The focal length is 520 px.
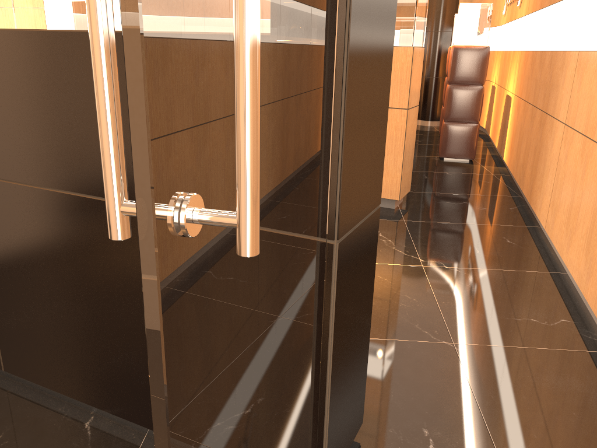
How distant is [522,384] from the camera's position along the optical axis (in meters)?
2.35

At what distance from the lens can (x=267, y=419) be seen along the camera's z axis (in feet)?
3.16

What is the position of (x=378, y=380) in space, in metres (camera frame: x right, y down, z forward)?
(0.36, 0.71, 2.35)

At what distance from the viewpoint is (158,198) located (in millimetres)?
478

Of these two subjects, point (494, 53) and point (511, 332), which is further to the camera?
point (494, 53)

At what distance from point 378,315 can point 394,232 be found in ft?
4.75

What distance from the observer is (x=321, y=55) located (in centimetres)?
108

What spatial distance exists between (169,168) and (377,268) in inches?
124

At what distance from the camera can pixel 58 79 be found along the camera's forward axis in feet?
5.34

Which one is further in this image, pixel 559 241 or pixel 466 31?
pixel 466 31

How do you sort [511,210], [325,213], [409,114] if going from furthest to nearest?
1. [511,210]
2. [409,114]
3. [325,213]

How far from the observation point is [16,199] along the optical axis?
1.88 m

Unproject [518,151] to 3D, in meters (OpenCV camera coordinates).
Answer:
(2.43, -0.80, 5.72)

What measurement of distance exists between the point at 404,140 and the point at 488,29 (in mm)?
2937

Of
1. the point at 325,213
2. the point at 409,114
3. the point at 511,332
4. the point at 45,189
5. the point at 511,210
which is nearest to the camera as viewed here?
the point at 325,213

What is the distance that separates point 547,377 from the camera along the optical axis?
94.8 inches

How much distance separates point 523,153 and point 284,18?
515 centimetres

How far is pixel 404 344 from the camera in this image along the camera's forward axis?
2.64 m

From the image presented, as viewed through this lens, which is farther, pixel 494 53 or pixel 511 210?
pixel 494 53

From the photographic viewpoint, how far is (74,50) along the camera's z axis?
1.57m

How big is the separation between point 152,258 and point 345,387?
133 cm

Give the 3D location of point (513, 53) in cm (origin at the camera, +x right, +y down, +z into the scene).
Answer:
(287, -227, 690)

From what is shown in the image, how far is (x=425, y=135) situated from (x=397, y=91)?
16.1 ft
